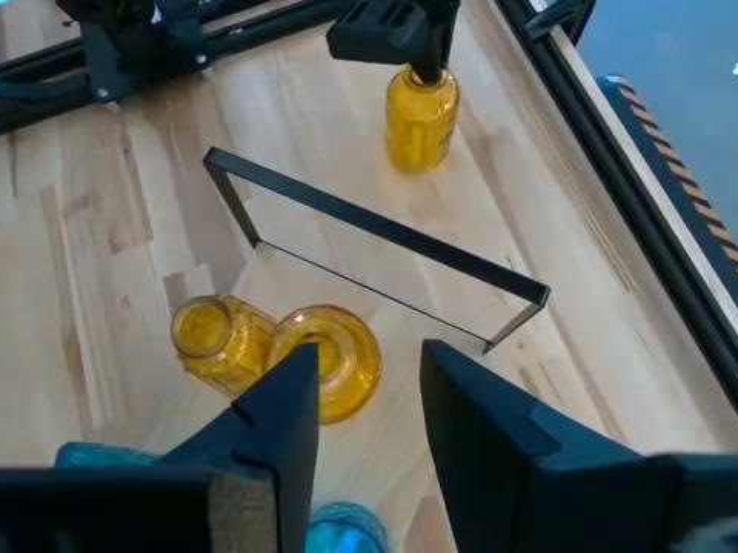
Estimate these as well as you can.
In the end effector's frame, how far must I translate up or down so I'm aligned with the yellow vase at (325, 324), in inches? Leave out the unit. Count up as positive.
-2.8
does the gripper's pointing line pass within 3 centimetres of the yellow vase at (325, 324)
no
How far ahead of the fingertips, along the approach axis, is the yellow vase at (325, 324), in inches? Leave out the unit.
6.5
